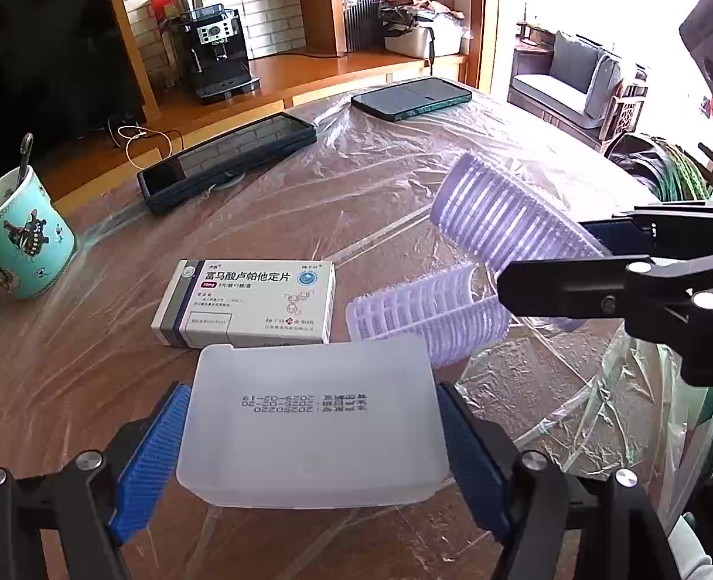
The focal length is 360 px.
The depth of the spot at pixel column 75, row 177 is 86cm.
Looking through the camera, the spot at pixel column 348, row 160 is about 29cm away.
The spot at pixel column 358, row 226 sits 24cm from the camera.
Seen from the camera, the spot at pixel column 604, row 338 lies at a depth of 18cm.
